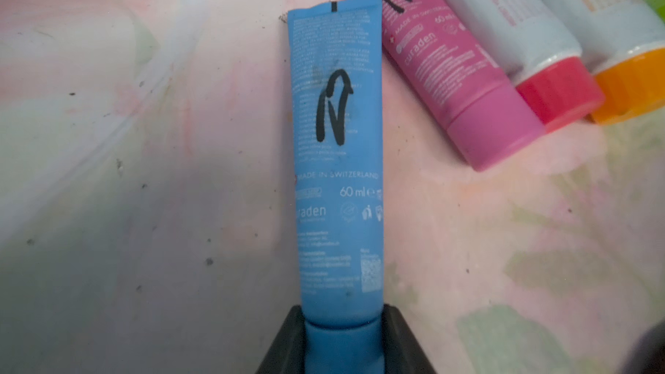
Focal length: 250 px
Rotate the picture 90 degrees clockwise. Does the blue toothpaste tube seen at <337, 162> end up below or above the pink tube seen at <438, 59>?

Above.

To give the pink tube seen at <438, 59> more sideways clearance from the blue toothpaste tube seen at <337, 162>, which way should the pink tube seen at <438, 59> be slid in the image, right or left?

Right.

